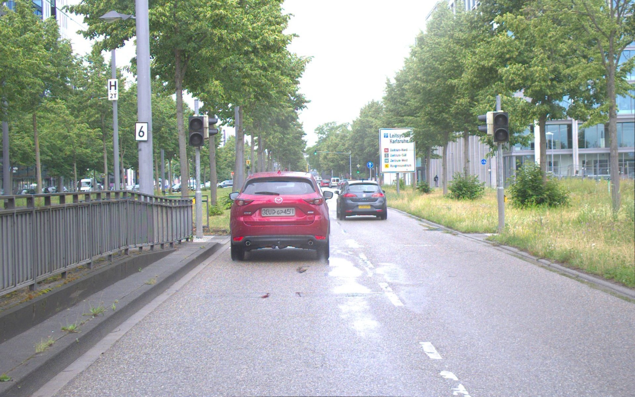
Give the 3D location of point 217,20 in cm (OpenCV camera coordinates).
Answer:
(-253, -444, 2911)

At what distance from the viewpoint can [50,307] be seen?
10724 mm

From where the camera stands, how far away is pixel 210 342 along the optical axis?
10.6 metres

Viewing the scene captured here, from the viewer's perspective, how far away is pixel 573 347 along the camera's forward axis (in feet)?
33.3

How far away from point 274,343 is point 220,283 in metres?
6.05

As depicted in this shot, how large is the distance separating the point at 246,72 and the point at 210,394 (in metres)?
34.9

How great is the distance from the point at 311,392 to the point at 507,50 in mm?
32756

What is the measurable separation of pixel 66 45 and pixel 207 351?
52949mm

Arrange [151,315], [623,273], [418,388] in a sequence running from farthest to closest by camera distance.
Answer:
[623,273] > [151,315] > [418,388]

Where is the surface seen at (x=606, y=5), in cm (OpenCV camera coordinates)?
(856, -555, 3340)

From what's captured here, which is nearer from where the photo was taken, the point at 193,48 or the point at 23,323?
the point at 23,323

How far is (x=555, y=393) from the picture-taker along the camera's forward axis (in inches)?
324

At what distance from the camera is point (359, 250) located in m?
23.9

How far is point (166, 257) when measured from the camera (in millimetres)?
18756

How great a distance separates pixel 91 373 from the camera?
8.91m

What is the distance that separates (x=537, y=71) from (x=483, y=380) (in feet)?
103

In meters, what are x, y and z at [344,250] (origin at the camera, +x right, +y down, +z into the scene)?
(0.61, 1.17, 23.91)

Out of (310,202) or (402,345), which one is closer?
(402,345)

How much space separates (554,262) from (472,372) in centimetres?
1100

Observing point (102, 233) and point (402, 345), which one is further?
point (102, 233)

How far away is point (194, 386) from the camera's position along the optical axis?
834 cm

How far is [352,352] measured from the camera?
9870 millimetres

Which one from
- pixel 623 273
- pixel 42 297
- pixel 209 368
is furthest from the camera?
pixel 623 273
